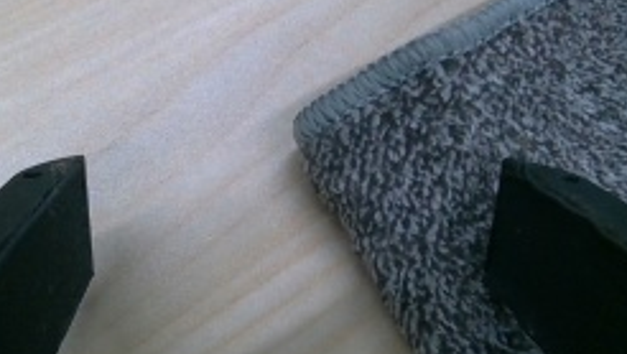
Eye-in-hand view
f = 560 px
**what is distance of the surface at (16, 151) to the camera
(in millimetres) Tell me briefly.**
Along the camera's viewing axis, the surface at (16, 151) is 111 millimetres out.

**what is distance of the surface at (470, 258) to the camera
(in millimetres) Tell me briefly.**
Along the camera's viewing axis, the surface at (470, 258) is 99 millimetres out.

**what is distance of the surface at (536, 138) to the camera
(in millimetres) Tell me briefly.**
Along the camera's viewing axis, the surface at (536, 138) is 109 millimetres out.

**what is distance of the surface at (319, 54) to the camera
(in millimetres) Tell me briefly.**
Along the camera's viewing axis, the surface at (319, 54) is 131 millimetres out.

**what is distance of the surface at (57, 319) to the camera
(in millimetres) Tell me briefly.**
Along the camera's viewing axis, the surface at (57, 319) is 75 millimetres out.

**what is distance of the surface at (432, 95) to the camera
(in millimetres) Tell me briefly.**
Along the camera's viewing axis, the surface at (432, 95) is 107 millimetres out.

